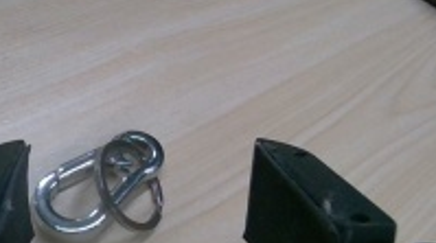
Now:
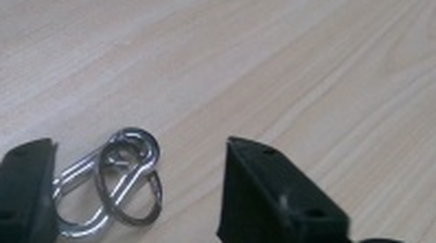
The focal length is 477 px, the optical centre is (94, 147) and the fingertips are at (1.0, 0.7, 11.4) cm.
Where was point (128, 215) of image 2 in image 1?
[128, 217]
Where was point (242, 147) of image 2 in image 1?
[272, 149]
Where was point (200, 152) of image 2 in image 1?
[204, 166]
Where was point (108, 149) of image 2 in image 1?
[111, 149]
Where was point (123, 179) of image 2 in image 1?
[123, 181]
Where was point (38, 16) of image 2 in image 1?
[50, 14]
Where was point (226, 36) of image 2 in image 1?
[236, 58]
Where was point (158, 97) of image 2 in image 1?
[165, 107]
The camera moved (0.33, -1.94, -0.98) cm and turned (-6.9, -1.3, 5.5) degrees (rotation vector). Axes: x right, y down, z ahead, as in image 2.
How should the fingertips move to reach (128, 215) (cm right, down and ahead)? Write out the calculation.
In image 1: (128, 217)
Lens distortion: small
Corrected for the turn = (128, 217) rotated by (6.9, 1.3, -5.5) degrees = (142, 155)
Disparity in y = 155 − 215 = -60 px
Pixels from centre = 155 − 147 = 8 px
Depth = (focal length × move down − pixels from centre × move ahead) / disparity = (477 × (-1.94) − 8 × (-0.98)) / (-60) = (-925.38 − (-7.84)) / (-60) = -917.54 / (-60) = 15.3 cm
Right of the camera = (x − centre x) × depth / focal length = (128 − 94) × 15.3 / 477 = 1.1 cm
Down from the camera = (y − centre y) × depth / focal length = (215 − 147) × 15.3 / 477 = 2.2 cm
Offset = (right, down, depth) − fingertips = (1.1, 2.2, 15.3) − (1.0, 0.7, 11.4) = (0.1, 1.5, 3.9) cm
Between the fingers? no
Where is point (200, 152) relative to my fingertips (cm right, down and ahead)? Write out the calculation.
In image 1: (204, 166)
Lens distortion: small
Corrected for the turn = (204, 166) rotated by (6.9, 1.3, -5.5) degrees = (214, 97)
Disparity in y = 97 − 152 = -55 px
Pixels from centre = 97 − 147 = -50 px
Depth = (focal length × move down − pixels from centre × move ahead) / disparity = (477 × (-1.94) − (-50) × (-0.98)) / (-55) = (-925.38 − 49) / (-55) = -974.38 / (-55) = 17.7 cm
Right of the camera = (x − centre x) × depth / focal length = (200 − 94) × 17.7 / 477 = 3.9 cm
Down from the camera = (y − centre y) × depth / focal length = (152 − 147) × 17.7 / 477 = 0.2 cm
Offset = (right, down, depth) − fingertips = (3.9, 0.2, 17.7) − (1.0, 0.7, 11.4) = (2.9, -0.5, 6.3) cm
Between the fingers? no
